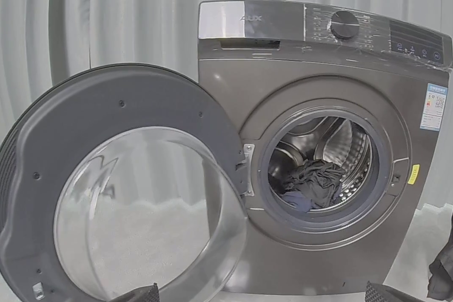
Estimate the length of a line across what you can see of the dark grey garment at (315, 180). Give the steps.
True size ≈ 16.2 cm
Edge pixels: (295, 169), (337, 192)
Size in the image = √((337 - 295)² + (192 - 169)²) = 48 px
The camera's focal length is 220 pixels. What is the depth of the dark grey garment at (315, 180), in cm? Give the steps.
Distance from the camera = focal length · true size / size in the image = 220 · 16.2 / 48 = 74.2 cm
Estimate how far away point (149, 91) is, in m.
0.26
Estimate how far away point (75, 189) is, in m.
0.21
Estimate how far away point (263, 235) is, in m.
0.60
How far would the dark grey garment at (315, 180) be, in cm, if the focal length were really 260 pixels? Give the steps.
Distance from the camera = focal length · true size / size in the image = 260 · 16.2 / 48 = 87.8 cm
